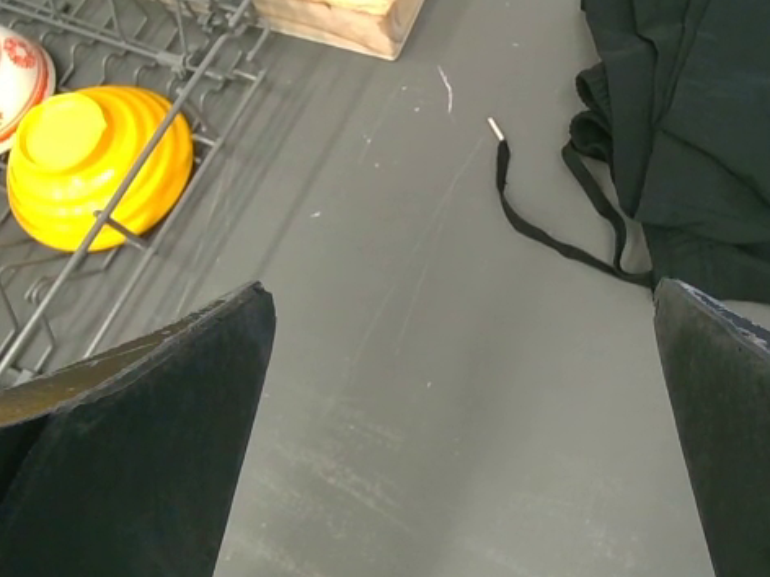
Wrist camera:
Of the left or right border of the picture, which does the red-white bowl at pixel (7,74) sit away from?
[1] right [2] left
1
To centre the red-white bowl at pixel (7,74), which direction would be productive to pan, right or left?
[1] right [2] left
2
